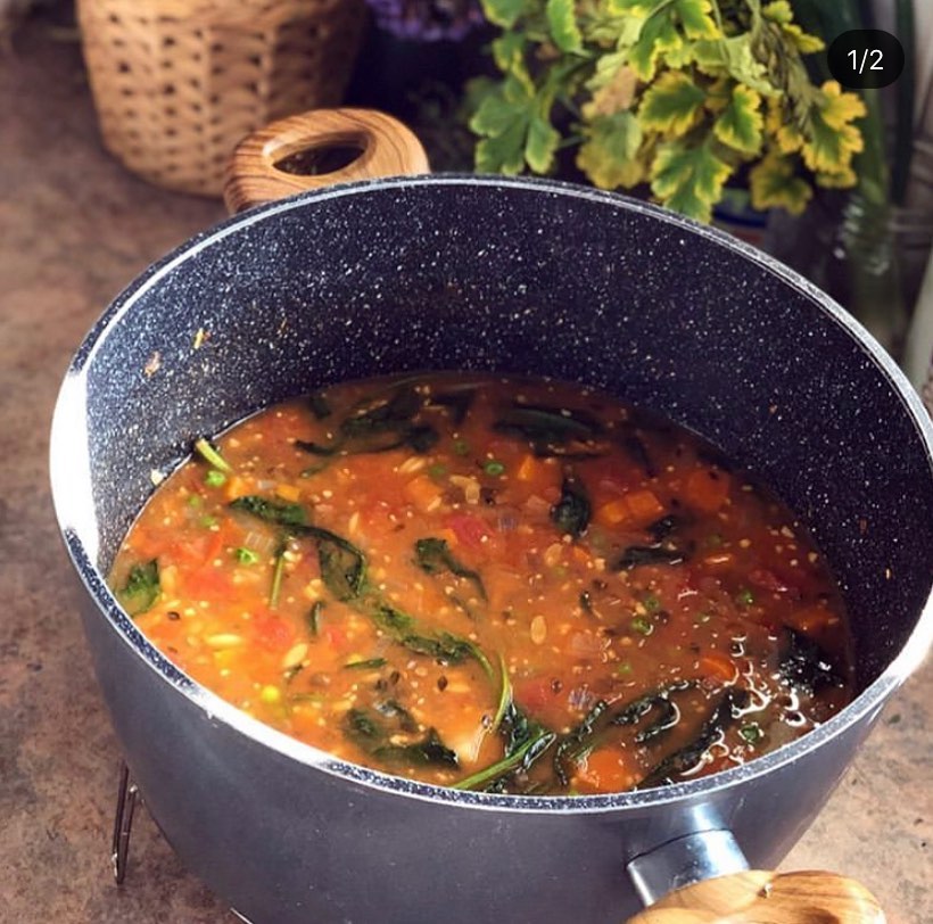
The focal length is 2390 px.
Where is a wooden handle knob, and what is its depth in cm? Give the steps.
Pixel: (319, 137)
Endpoints: (228, 173), (414, 137)
Apparent size = √((414 − 228)² + (173 − 137)²) = 189 px
Actual size ≈ 6.8 cm
Distance from the camera = focal length × actual size / apparent size = 2390 × 6.8 / 189 = 86.0 cm
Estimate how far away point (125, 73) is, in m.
1.040
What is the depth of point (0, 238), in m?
1.053
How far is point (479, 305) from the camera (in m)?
0.889
